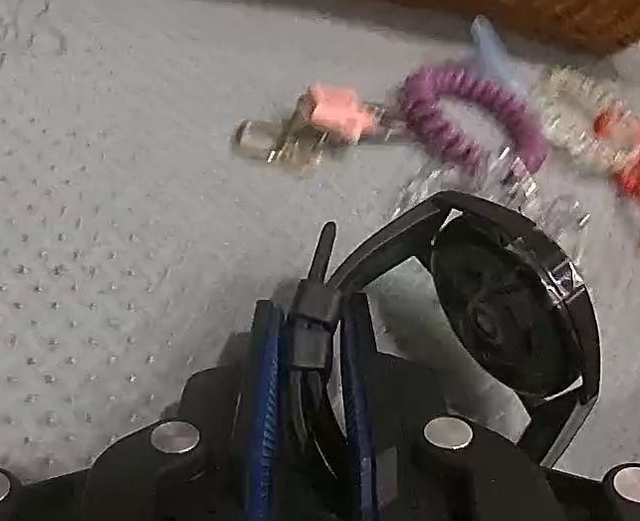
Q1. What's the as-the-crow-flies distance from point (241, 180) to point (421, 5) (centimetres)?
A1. Around 13.7 cm.

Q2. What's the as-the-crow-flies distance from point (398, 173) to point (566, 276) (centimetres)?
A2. Around 8.6 cm.

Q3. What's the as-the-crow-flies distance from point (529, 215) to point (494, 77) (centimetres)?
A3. Around 6.4 cm.

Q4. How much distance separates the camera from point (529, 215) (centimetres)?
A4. Around 19.2 cm.

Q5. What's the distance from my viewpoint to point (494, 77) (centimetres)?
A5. Around 22.2 cm.

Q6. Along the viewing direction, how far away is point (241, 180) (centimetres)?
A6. Around 16.8 cm.

